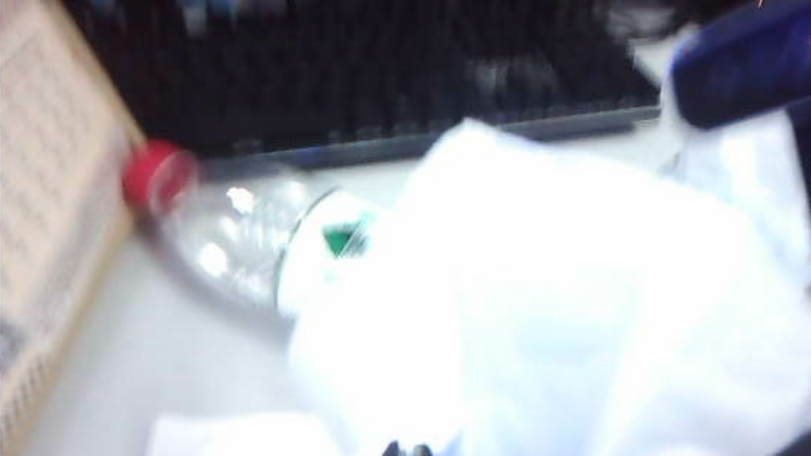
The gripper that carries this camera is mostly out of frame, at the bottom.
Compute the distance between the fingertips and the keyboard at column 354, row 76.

Approximately 35 centimeters.

